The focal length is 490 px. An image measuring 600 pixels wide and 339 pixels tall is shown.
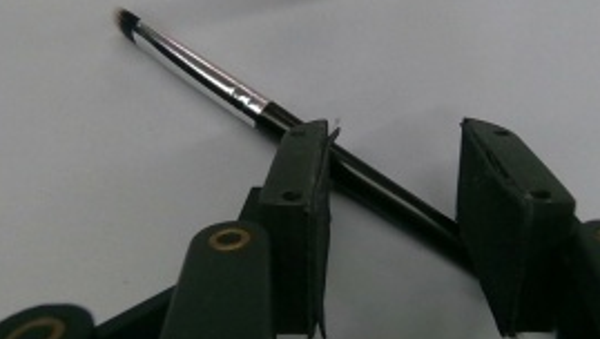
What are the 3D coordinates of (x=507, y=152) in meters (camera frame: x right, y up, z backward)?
(0.035, 0.003, -0.079)

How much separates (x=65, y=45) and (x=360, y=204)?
8.9 cm

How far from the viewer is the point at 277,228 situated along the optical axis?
0.237 ft

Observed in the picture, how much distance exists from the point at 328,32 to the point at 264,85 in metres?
0.023

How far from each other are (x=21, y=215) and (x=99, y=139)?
0.077 feet

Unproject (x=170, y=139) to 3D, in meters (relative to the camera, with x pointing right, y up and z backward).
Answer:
(-0.031, 0.008, -0.121)

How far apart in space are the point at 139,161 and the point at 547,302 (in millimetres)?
92

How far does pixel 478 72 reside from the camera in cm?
12.2

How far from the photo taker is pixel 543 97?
0.118m

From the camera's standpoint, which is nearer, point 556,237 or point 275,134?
point 556,237

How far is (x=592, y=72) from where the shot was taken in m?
0.120

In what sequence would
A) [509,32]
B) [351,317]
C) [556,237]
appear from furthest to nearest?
[509,32] → [351,317] → [556,237]

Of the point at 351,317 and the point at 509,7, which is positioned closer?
the point at 351,317

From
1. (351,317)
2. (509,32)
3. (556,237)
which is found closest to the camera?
(556,237)

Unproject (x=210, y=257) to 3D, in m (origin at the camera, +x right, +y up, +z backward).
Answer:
(-0.012, -0.012, -0.066)

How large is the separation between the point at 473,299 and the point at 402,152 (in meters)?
0.037

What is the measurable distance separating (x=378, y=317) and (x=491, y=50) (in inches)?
2.96

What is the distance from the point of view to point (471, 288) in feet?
0.341

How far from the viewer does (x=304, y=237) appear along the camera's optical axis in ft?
0.236

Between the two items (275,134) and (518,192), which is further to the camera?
(275,134)

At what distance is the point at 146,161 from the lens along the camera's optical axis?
120mm

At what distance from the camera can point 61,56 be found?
0.132m

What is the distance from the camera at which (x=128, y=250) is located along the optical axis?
0.113 meters
